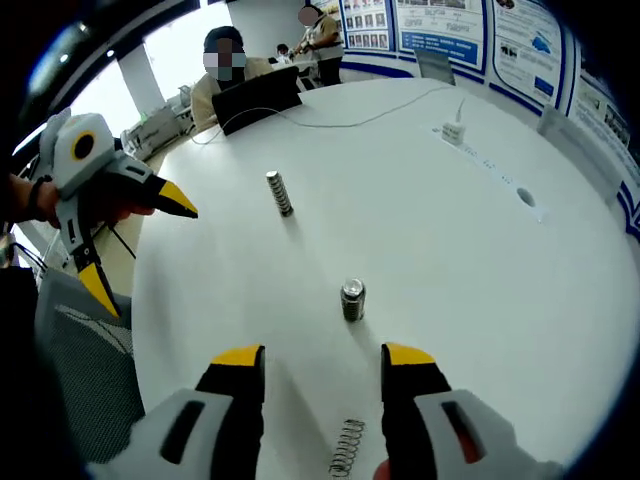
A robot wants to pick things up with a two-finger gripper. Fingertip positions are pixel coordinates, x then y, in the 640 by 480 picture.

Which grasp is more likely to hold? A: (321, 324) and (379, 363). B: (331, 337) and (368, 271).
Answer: B

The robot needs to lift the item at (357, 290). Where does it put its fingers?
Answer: [[328, 305], [378, 303]]

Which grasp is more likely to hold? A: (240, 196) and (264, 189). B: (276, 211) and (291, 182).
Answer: B

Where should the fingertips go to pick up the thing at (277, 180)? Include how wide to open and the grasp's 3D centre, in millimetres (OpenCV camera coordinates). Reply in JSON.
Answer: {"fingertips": [[263, 196], [298, 194]], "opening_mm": 41, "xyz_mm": [-47, -56, 218]}

